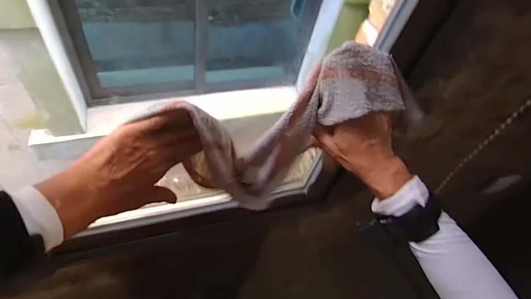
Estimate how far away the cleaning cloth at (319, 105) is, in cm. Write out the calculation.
Opposite edges: (129, 122), (420, 111)
Physical size ≈ 34.9 cm
Apparent size = sqrt((420 - 129)^2 + (122 - 111)^2) = 291 px
Focal length ≈ 310 px
Depth = focal length * physical size / apparent size = 310 * 34.9 / 291 = 37.2 cm
